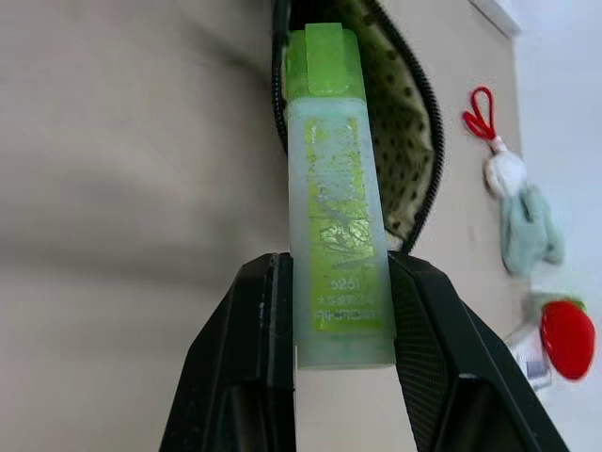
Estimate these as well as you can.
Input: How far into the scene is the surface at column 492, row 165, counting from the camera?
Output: 47.1 cm
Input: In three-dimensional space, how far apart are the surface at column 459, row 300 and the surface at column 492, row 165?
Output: 46.4 cm
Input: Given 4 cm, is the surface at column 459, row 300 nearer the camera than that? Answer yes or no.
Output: no
